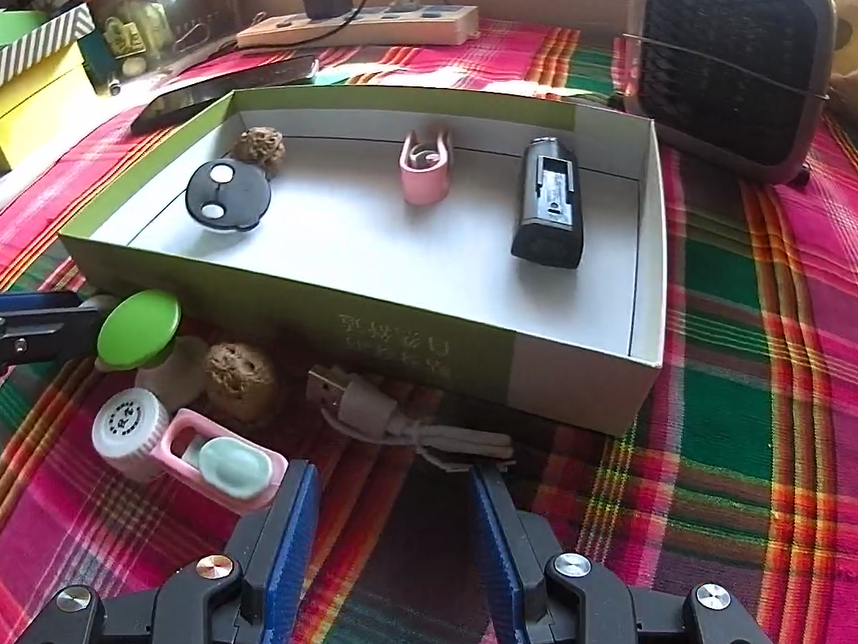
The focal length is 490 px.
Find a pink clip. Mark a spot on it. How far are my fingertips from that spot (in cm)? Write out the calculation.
Where the fingertips would meet: at (391, 486), depth ≈ 12.9 cm
Pink clip: at (423, 164), depth ≈ 21.0 cm
Forward = object depth - fingertip depth = 21.0 - 12.9 = 8.1 cm
Right of the fingertips ≈ 1.5 cm
Down from the fingertips ≈ -12.3 cm
Total distance = sqrt(forward^2 + right^2 + down^2) = sqrt(8.1^2 + 1.5^2 + (-12.3)^2) = 14.8 cm
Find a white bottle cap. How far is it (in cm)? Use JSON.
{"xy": [131, 422], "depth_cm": 13.4}
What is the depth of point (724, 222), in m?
0.18
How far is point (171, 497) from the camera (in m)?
0.14
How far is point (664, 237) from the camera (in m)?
0.13
